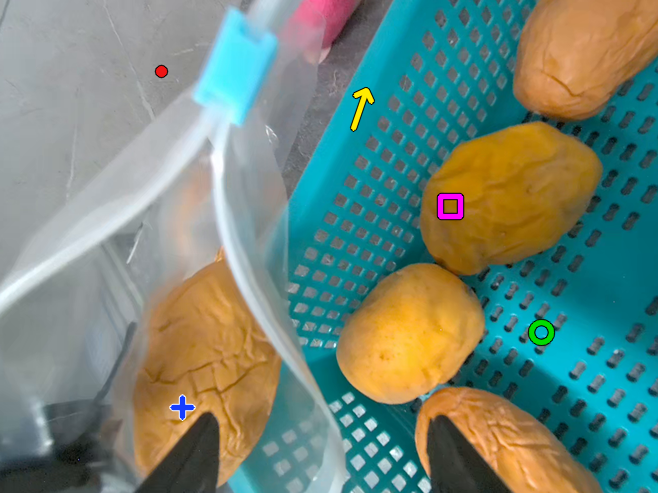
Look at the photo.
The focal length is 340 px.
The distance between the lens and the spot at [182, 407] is 10.2 cm.
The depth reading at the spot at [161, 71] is 45.5 cm.
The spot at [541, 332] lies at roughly 19.3 cm from the camera.
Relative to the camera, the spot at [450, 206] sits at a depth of 17.8 cm.
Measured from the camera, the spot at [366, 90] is 16.1 cm away.
